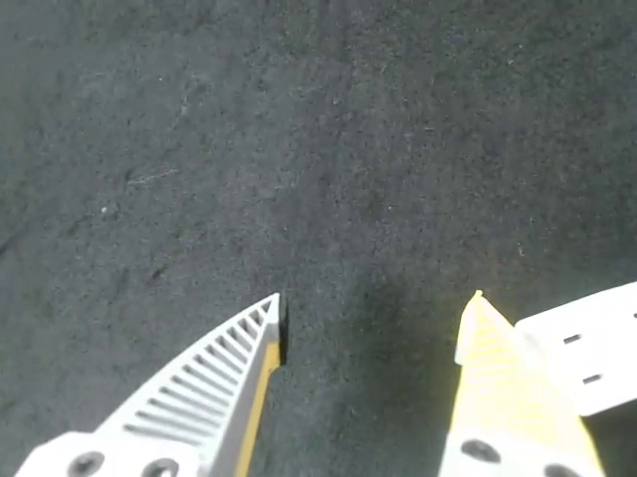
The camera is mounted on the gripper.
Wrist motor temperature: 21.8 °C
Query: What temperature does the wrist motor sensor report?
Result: The wrist motor sensor reports 21.8 °C.
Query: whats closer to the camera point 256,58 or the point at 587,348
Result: The point at 587,348.
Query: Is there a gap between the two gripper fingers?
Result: Yes, the fingers are apart.
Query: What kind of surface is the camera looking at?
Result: A dark, worn, flat surface
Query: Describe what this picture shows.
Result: Two pointed gripper fingers in white and yellow reach in from the bottom over a bare, dark surface.
